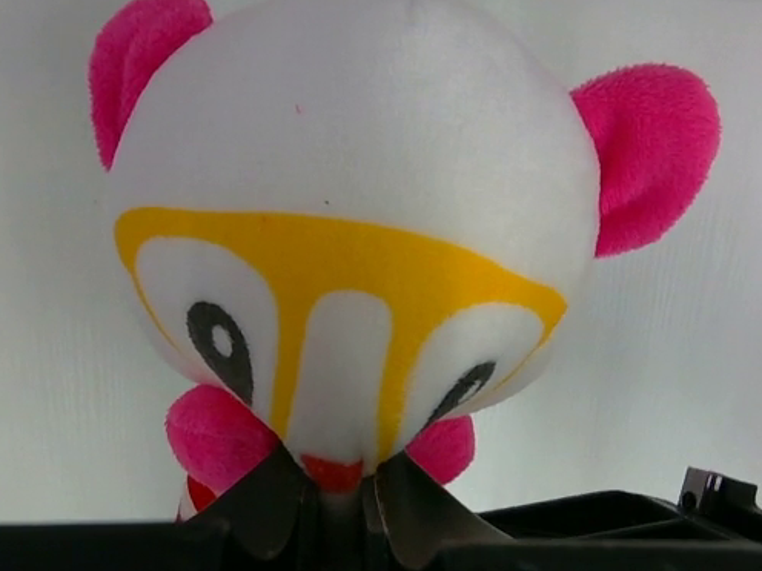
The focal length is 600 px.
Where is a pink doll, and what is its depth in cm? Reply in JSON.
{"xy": [366, 204], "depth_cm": 8.8}
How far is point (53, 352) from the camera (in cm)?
30.2
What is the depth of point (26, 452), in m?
0.315
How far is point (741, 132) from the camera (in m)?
0.347
